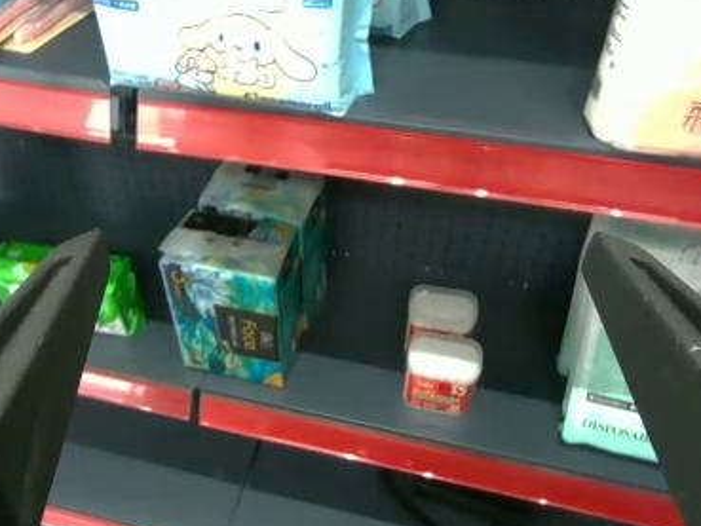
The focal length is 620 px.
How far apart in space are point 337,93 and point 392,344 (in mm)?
430

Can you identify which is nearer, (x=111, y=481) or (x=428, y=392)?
(x=428, y=392)

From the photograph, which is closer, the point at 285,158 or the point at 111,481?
the point at 285,158

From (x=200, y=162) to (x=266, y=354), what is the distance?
0.992ft

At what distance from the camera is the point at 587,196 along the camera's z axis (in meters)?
0.46

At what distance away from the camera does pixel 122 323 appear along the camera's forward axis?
0.78 metres

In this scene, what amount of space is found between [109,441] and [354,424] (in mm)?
546

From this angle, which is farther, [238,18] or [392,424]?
[392,424]

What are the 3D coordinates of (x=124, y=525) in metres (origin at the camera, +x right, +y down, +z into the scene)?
(-0.360, 0.417, 0.947)

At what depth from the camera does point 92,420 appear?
107.1cm

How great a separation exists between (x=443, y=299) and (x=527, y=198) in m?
0.33

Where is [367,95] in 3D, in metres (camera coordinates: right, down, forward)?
(0.012, -0.133, 0.500)

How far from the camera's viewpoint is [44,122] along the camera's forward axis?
50.8cm

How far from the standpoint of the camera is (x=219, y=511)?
980mm

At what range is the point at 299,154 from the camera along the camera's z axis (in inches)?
19.01

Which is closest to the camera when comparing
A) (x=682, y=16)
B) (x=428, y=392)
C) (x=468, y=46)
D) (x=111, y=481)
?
(x=682, y=16)

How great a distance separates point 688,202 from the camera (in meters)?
0.45

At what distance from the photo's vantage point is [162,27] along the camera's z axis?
1.481 ft

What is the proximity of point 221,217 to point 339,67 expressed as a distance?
0.29 metres

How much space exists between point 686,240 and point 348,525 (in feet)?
2.11

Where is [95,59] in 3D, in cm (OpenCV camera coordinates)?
(-22.1, -17.6, 52.4)

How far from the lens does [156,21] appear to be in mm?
451

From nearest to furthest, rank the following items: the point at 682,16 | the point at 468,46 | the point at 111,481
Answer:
the point at 682,16 → the point at 468,46 → the point at 111,481
